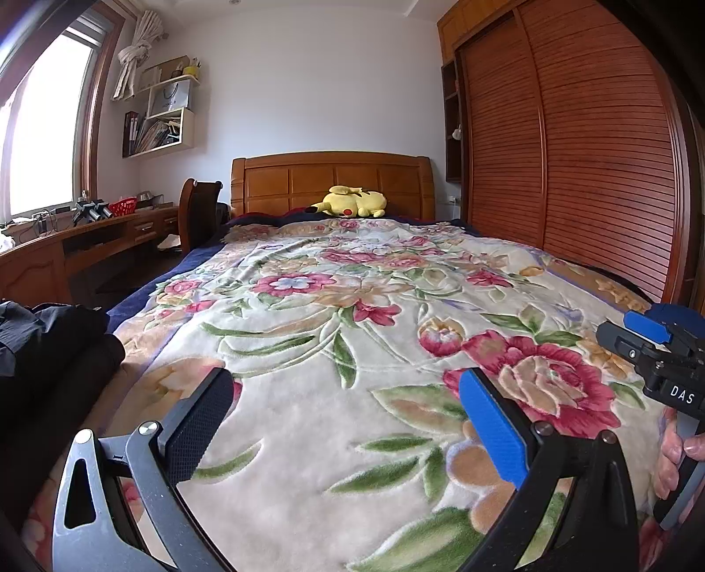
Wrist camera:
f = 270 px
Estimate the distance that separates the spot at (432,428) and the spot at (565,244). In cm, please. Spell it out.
one hundred seven centimetres
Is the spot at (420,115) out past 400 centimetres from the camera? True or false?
false
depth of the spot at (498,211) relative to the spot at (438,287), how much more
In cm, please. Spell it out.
sixty-six centimetres
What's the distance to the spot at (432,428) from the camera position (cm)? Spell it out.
twenty-four centimetres
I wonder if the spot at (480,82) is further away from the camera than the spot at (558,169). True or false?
true
